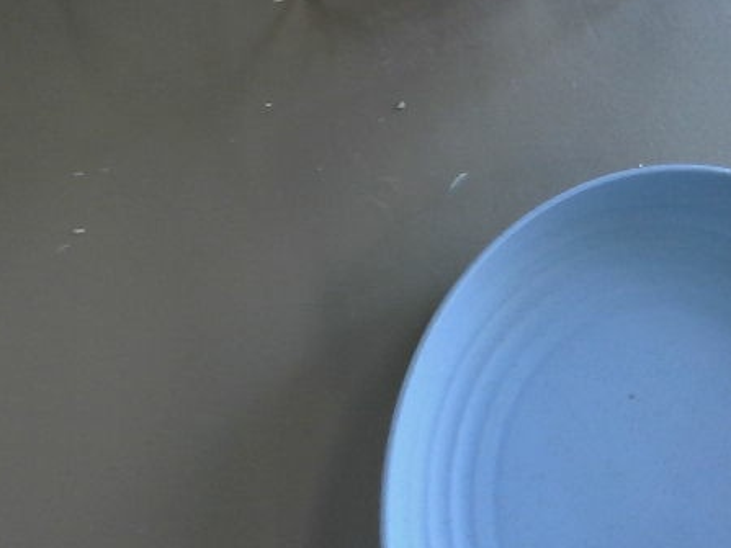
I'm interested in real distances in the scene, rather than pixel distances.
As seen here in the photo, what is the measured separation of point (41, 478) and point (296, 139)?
0.454 ft

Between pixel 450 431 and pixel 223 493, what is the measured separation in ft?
0.246

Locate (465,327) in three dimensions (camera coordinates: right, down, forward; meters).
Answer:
(0.032, 0.017, 0.246)

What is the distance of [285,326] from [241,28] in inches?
4.26

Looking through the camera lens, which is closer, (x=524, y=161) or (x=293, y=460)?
(x=293, y=460)

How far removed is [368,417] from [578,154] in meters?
0.129

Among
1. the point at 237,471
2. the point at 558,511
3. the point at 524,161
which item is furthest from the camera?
the point at 524,161

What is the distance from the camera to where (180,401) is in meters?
0.243

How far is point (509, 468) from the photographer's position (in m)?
0.262

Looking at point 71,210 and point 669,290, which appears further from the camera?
point 669,290

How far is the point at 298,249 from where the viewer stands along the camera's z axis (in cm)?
26.1

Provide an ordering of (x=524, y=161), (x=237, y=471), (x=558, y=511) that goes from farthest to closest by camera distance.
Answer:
(x=524, y=161), (x=558, y=511), (x=237, y=471)

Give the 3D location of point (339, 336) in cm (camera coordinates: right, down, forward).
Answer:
(-0.9, 2.1, 26.0)

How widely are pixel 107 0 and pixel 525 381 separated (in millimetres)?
198

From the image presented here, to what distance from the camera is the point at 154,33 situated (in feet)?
0.859

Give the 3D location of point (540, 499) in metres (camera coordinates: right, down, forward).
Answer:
(0.059, 0.076, 0.263)

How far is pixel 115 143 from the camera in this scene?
0.252m

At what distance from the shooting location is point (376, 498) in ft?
0.833

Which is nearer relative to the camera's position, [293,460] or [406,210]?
[293,460]

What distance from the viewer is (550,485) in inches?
10.44

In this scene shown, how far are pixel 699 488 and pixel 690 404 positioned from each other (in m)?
0.029

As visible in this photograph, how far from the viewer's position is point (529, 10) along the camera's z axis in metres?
0.299

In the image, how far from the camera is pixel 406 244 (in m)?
0.271
